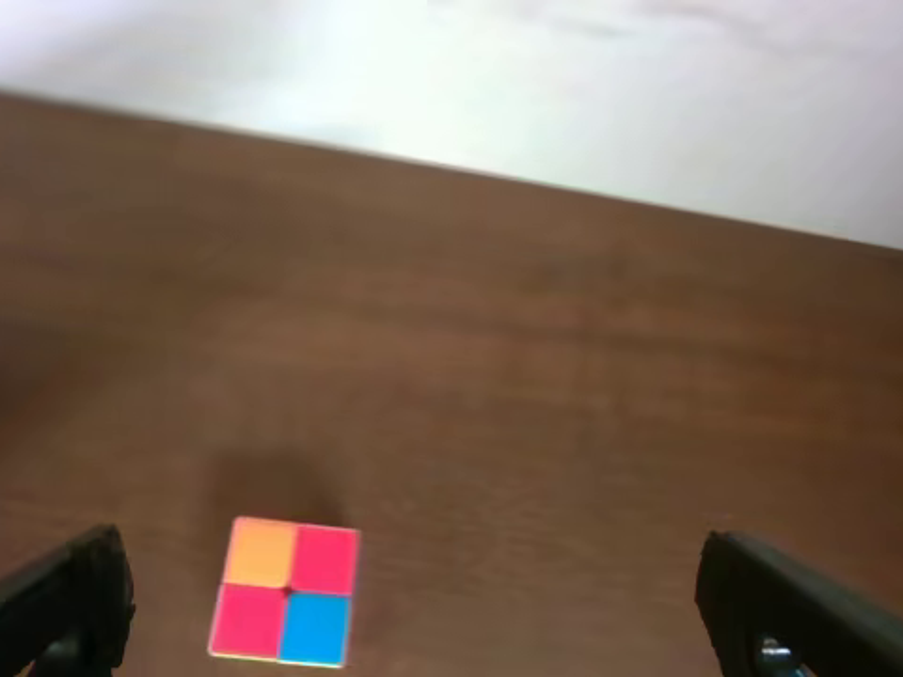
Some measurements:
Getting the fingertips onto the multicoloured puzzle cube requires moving 5.2 cm left, 11.6 cm down and 9.1 cm forward.
